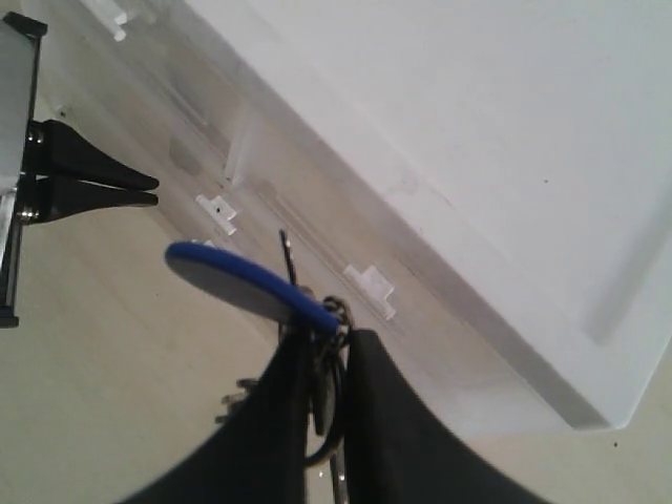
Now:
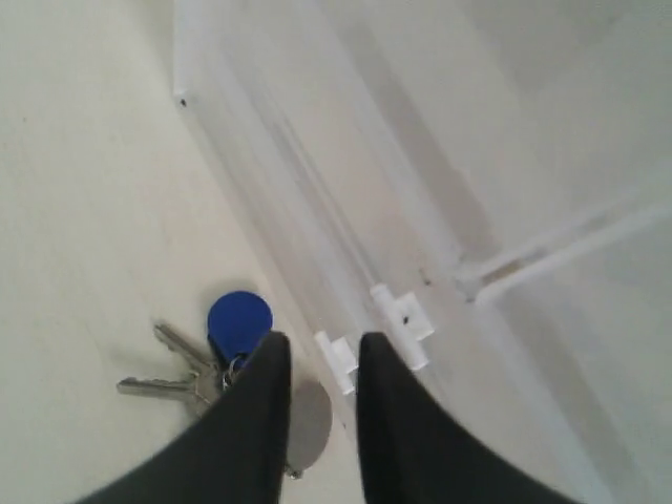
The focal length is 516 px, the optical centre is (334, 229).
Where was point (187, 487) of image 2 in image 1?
on the gripper
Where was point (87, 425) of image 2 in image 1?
[51, 340]
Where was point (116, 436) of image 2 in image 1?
[71, 342]
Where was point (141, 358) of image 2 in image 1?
[75, 293]
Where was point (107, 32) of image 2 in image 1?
out of view
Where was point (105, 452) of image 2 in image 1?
[67, 352]
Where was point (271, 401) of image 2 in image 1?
on the gripper
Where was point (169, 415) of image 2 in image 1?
[104, 322]
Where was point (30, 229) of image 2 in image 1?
out of view
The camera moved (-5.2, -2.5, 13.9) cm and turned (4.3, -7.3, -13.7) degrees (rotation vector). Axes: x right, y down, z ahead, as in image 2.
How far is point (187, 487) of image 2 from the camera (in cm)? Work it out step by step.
Match in image 1: it moves with the camera, so can't triangulate
Estimated depth ≈ 6.1 cm
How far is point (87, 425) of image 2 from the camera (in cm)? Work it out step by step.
Match in image 1: (51, 340)
Lens distortion: small
Without the rotation = (51, 340) rotated by (-4.3, 7.3, 13.7) degrees = (106, 313)
Disparity in y = 313 - 425 = -112 px
Pixels from centre = 313 - 229 = 84 px
Depth = (focal length × move down - pixels from centre × move ahead) / disparity = (516 × (-2.5) - 84 × 13.9) / (-112) = (-1290 - 1167.6) / (-112) = -2457.6 / (-112) = 21.9 cm
